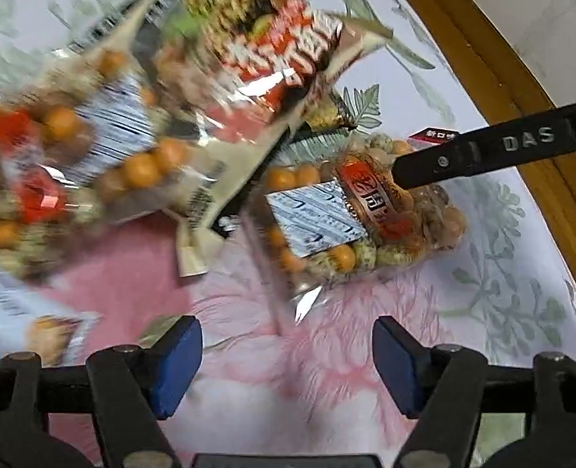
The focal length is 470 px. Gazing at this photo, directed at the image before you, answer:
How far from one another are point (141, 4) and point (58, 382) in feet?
0.734

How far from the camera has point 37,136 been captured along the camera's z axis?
0.633 feet

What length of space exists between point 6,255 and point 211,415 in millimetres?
120

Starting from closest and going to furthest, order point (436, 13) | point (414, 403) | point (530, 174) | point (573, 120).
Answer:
1. point (414, 403)
2. point (573, 120)
3. point (530, 174)
4. point (436, 13)

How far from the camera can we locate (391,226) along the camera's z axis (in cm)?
27.5

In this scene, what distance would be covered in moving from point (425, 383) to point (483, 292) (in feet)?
0.789

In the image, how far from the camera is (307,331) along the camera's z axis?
0.834 ft

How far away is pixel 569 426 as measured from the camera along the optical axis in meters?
0.063

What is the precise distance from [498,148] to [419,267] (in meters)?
0.134

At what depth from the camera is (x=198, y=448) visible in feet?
0.661

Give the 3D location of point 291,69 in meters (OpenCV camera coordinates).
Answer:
(0.002, -0.081, 0.225)

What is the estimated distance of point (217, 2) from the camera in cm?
23.5

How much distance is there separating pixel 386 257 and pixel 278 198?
69 mm

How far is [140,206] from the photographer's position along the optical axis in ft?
0.662

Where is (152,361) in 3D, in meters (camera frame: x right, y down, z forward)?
(-0.031, 0.030, 0.104)

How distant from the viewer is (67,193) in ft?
0.634

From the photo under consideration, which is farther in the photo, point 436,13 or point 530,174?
point 436,13

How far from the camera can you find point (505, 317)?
316 mm

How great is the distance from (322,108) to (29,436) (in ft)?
0.908

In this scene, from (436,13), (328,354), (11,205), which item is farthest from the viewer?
(436,13)

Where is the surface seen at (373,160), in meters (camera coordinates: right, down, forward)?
(0.054, -0.046, 0.296)

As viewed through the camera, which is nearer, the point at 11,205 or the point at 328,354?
the point at 11,205

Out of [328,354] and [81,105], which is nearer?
[81,105]
